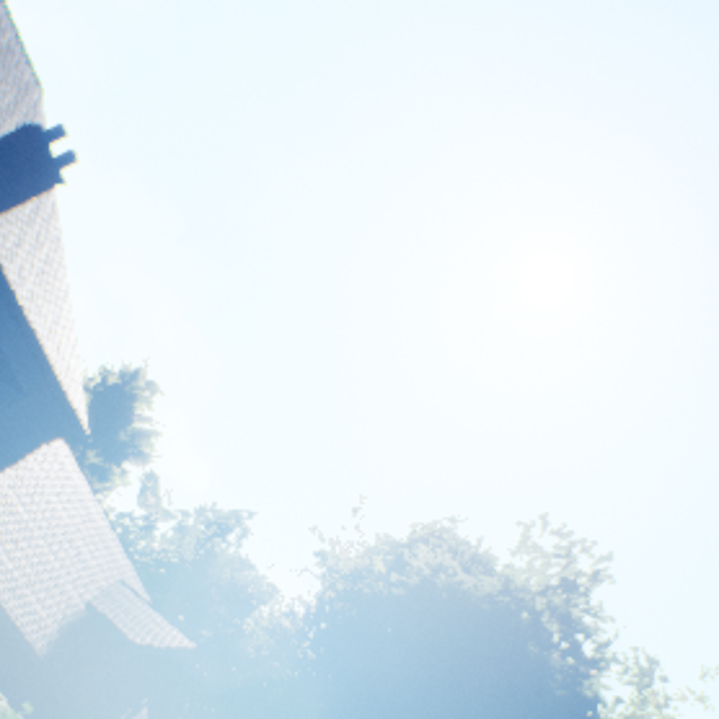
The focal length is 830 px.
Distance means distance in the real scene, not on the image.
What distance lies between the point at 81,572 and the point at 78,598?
0.85m

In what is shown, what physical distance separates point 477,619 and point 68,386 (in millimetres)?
29523

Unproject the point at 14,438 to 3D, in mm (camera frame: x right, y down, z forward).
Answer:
(-7218, 1769, 16878)

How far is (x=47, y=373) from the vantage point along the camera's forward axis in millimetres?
16746

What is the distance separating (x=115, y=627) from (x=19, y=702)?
124 inches

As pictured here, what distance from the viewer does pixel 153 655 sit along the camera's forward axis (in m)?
20.9

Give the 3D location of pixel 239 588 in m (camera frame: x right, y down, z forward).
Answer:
(-10.00, 19.37, 65.75)

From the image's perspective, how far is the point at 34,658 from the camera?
1767 cm

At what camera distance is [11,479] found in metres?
19.3

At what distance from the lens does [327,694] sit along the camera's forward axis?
159 ft

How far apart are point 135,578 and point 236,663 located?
40.3m

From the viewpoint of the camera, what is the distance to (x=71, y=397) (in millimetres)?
17384

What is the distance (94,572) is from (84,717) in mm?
4449

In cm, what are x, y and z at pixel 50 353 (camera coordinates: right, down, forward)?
(-634, 4, 1697)

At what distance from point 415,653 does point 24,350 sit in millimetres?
30615

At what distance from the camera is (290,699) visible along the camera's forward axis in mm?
47396

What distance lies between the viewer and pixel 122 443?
5802cm

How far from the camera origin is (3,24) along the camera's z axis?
1983 centimetres
